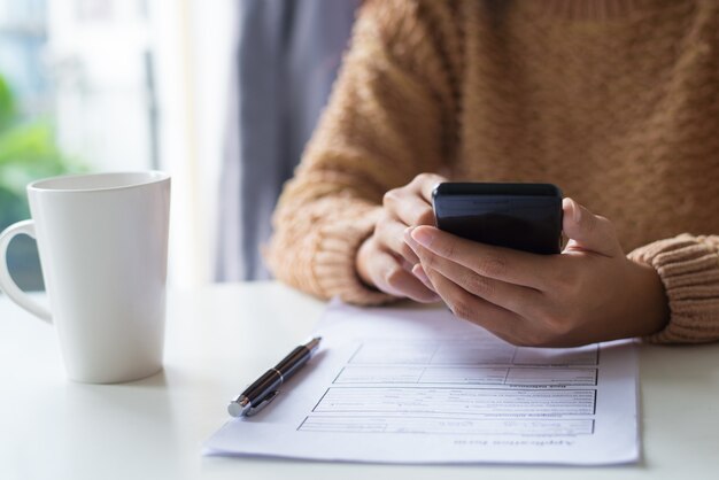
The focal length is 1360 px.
How long is the mug rim at x=100, y=176? A rough figure will do.
3 inches
Tell me the distance from the viewpoint to the mug rim at x=100, y=176. A rough figure will do.
32 inches
Does the pen at x=271, y=381 fit in 1.1 inches of space side to side?
yes
